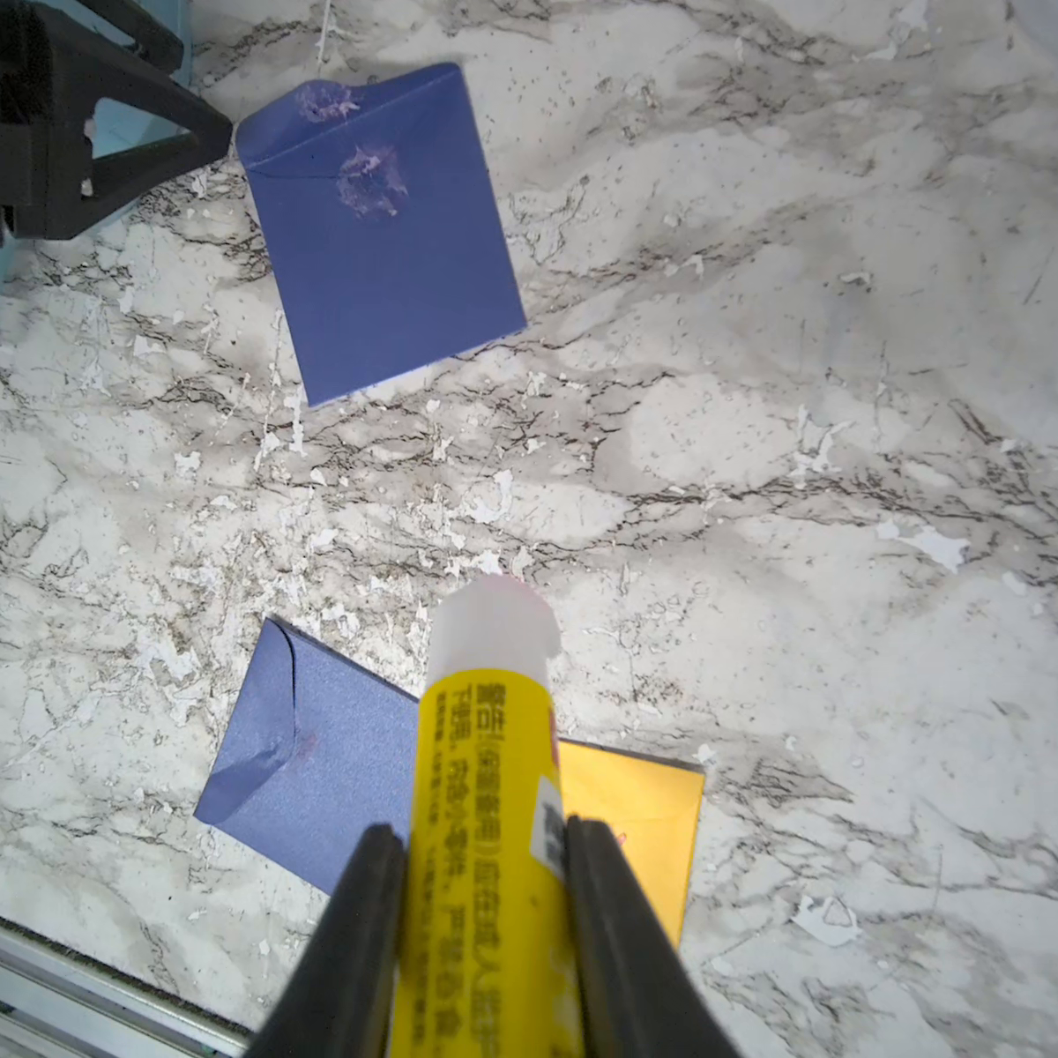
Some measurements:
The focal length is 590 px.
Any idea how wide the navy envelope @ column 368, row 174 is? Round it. 0.11 metres
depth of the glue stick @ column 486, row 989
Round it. 0.06 metres
